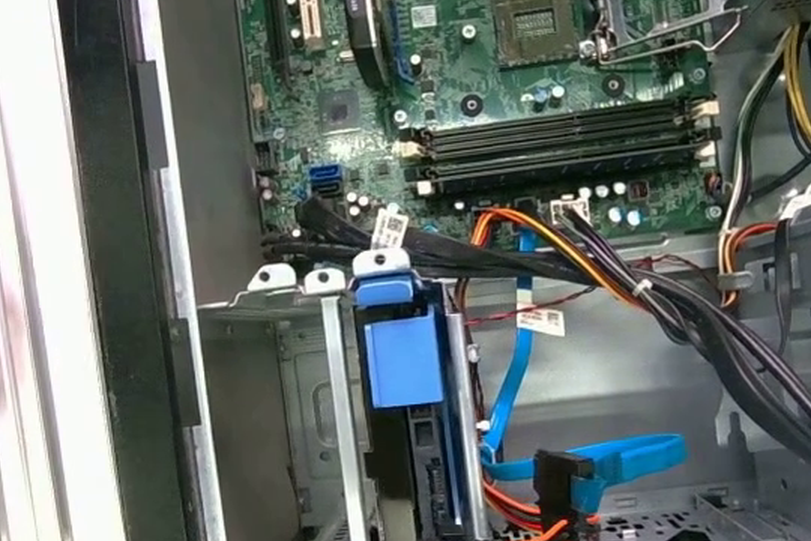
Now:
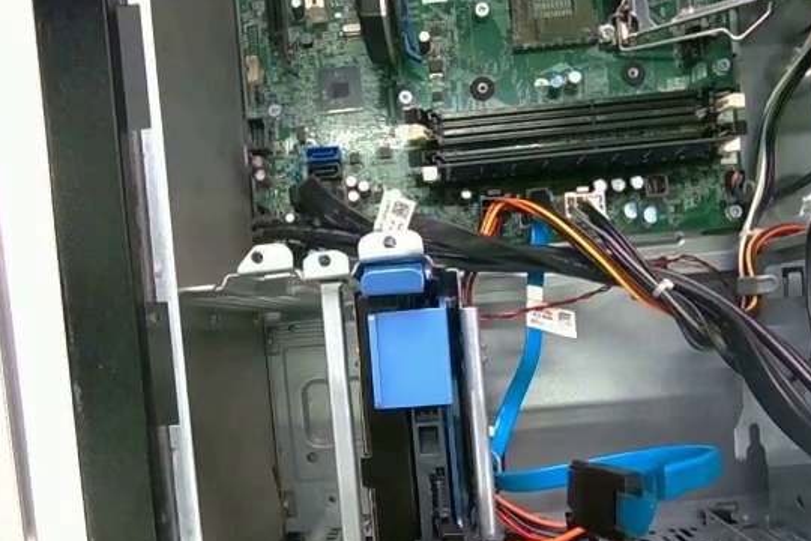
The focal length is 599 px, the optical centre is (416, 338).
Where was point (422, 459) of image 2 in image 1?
[419, 451]
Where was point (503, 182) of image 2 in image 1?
[494, 192]
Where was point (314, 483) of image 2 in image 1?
[327, 480]
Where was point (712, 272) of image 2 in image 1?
[695, 270]
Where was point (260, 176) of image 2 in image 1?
[267, 195]
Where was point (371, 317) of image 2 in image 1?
[367, 327]
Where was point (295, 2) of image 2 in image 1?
[294, 32]
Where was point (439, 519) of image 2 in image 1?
[436, 507]
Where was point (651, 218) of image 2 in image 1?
[634, 221]
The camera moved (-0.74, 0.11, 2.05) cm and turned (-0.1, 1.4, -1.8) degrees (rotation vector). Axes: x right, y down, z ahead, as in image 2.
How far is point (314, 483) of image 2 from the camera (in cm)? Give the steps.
Match in image 1: (327, 480)
Lens distortion: small
Without the rotation = (327, 480) rotated by (0.1, -1.4, 1.8) degrees = (308, 476)
Parallax in y = 476 - 483 = -7 px, too small to triangulate
Depth by eye ≈ 31.7 cm
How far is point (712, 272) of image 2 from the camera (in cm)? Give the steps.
Match in image 1: (695, 270)
Lens distortion: small
Without the rotation = (695, 270) rotated by (0.1, -1.4, 1.8) degrees = (679, 278)
Parallax in x = 679 - 712 = -33 px
Pixels from centre = 679 - 416 = 263 px
Depth = (focal length × move right - pixels from centre × move ahead) / parallax = (599 × (-0.74) - 263 × 2.05) / (-33) = (-443.26 - 539.15) / (-33) = -982.41 / (-33) = 29.8 cm
